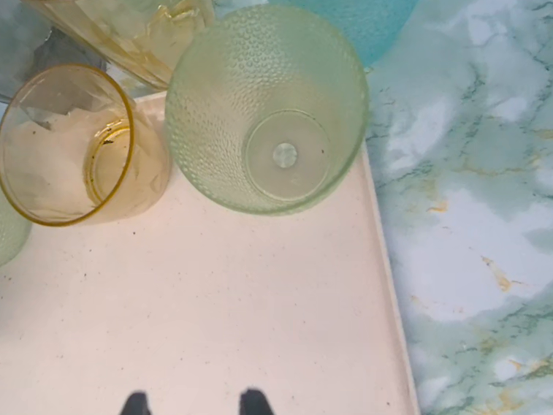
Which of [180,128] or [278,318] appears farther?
[278,318]

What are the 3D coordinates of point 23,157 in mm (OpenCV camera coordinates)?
(-129, -24, 233)

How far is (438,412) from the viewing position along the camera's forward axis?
0.868ft

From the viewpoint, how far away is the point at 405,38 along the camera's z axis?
28.1 centimetres

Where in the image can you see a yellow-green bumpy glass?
(267,110)

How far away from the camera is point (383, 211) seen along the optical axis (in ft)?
0.903

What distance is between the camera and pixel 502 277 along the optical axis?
266 mm

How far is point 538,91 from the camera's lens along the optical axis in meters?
0.271

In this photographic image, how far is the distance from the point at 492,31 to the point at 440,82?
36mm

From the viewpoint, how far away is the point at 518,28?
0.902 feet

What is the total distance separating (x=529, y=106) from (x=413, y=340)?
125 millimetres

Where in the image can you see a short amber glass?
(82, 145)

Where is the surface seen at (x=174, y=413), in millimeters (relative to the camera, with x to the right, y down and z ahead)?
(-56, 103, 277)

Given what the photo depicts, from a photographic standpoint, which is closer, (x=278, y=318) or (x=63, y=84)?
(x=63, y=84)

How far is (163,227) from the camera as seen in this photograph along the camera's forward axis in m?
0.286

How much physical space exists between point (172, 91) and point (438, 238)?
0.156 meters

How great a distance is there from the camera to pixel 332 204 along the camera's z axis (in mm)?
275

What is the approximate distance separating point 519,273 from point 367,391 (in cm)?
9.0

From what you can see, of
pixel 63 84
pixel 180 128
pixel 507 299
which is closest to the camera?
pixel 180 128
